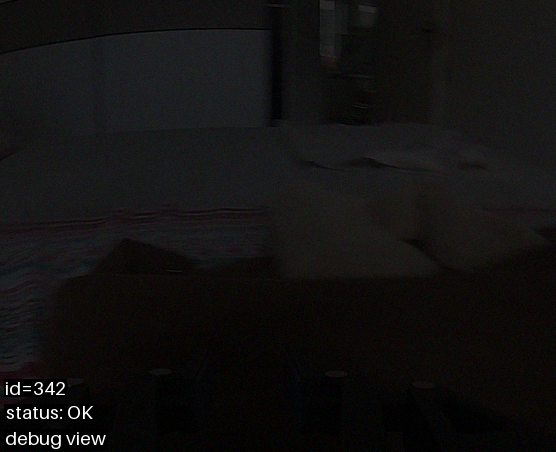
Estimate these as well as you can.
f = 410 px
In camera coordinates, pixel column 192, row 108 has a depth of 75.7 inches.
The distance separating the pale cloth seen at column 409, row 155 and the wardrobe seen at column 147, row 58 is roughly 59.6 inches.
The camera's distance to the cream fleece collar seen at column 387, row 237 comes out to 11.8 inches.
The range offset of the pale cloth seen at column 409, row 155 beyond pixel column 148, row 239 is 14.5 inches.
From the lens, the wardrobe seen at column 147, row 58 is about 70.6 inches away.
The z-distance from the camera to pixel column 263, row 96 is 78.0 inches.
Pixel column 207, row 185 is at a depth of 24.0 inches.
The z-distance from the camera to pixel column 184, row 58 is 72.1 inches.
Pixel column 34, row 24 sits 63.0 inches from the camera.
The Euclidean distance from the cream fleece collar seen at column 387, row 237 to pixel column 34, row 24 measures 82.9 inches.
